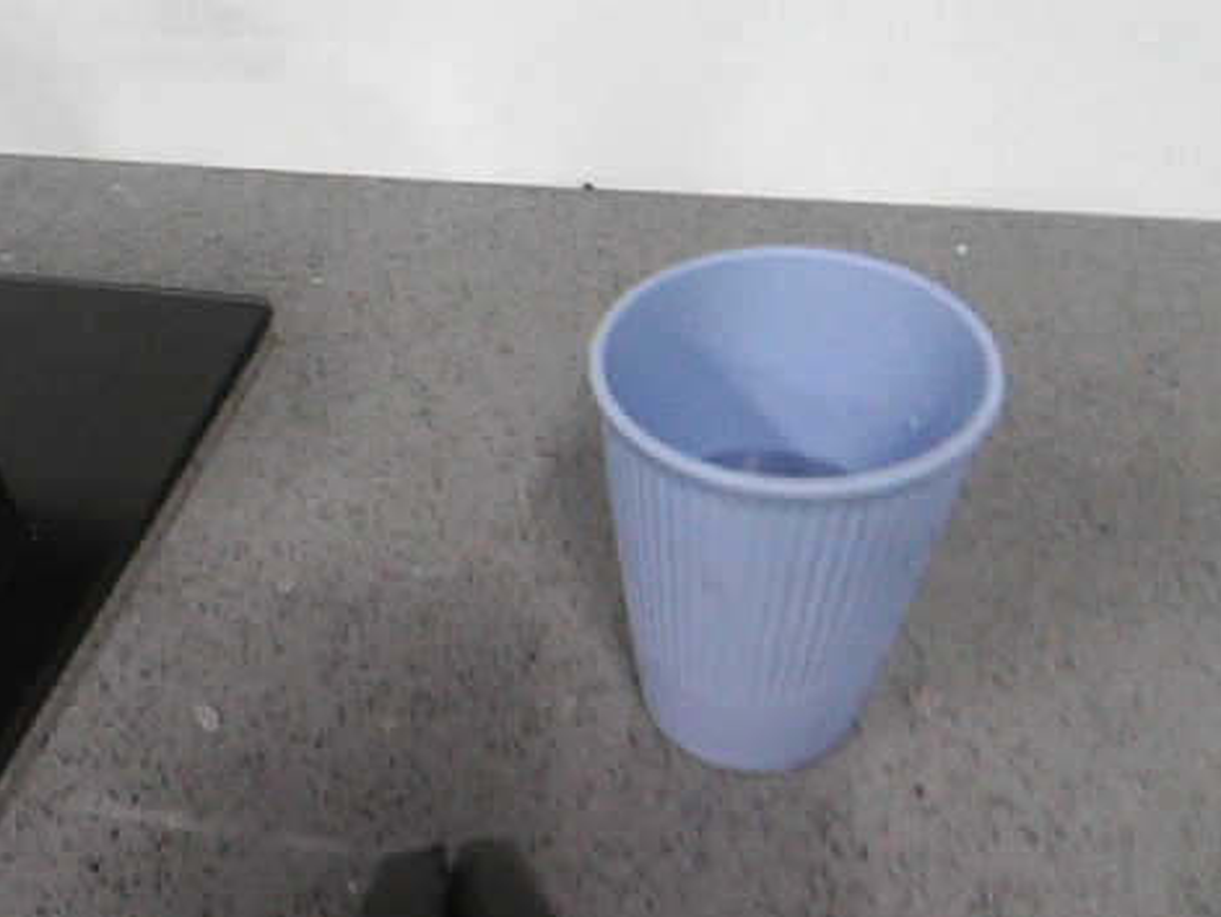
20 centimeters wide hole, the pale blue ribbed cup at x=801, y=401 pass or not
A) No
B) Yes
B)
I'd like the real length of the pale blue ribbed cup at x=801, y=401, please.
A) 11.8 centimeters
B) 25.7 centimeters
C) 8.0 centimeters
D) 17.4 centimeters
A)
